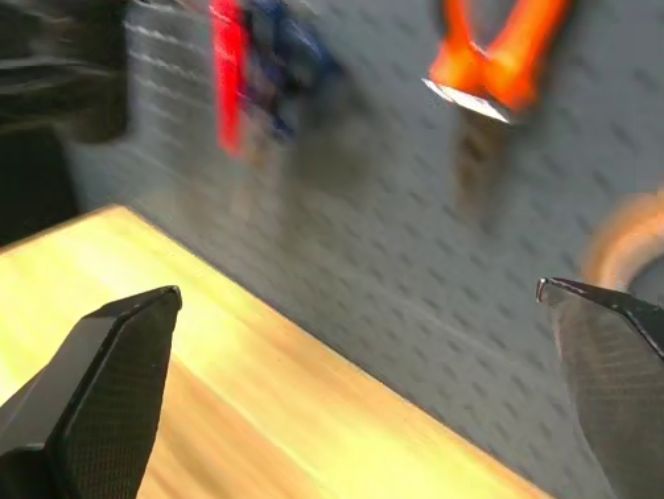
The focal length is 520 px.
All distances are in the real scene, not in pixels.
Determine the distance from pixel x=160, y=349 to pixel x=306, y=193. Answer: 0.301m
Ranking pixel x=333, y=21 and pixel x=160, y=349 by distance from the camera, which comes out farther? Answer: pixel x=333, y=21
What distance separates pixel x=351, y=498 from the camera? Answer: 0.349m
I need the actual distance from pixel x=192, y=349 to pixel x=351, y=498, not the on-screen one. Answer: 0.191m
am i right that pixel x=192, y=349 is further from camera than pixel x=306, y=193
Yes or no? Answer: yes
Compute the depth of pixel x=239, y=85 in camera coordinates. Answer: 0.290m
